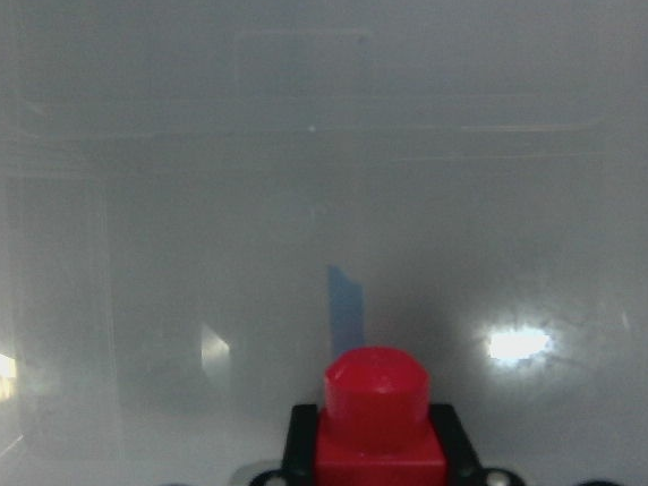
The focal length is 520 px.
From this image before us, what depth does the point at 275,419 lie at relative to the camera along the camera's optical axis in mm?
157

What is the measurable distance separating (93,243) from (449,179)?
0.102 m

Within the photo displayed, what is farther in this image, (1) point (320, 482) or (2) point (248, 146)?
(2) point (248, 146)

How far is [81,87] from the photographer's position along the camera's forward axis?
0.145 meters

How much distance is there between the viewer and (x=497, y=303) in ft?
0.498

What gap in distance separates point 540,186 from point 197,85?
10.0cm

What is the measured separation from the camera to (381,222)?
0.149 m

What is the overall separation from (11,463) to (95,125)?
0.342 feet

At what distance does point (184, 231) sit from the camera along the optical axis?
150 mm

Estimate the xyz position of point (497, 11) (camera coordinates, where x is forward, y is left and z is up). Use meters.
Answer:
(0.141, -0.047, 0.063)

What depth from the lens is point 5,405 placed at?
15.7cm

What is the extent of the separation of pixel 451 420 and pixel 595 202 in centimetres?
7.4

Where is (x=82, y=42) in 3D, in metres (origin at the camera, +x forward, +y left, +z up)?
(0.143, 0.065, 0.054)

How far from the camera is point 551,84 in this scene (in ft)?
0.471

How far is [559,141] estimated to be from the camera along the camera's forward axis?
14.6 cm

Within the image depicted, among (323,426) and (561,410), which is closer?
(323,426)

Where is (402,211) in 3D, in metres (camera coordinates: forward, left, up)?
(0.148, -0.022, 0.009)

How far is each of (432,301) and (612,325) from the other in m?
0.054

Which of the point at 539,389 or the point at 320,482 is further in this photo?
the point at 539,389

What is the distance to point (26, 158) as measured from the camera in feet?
0.483

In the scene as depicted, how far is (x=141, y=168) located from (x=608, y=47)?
13.4cm
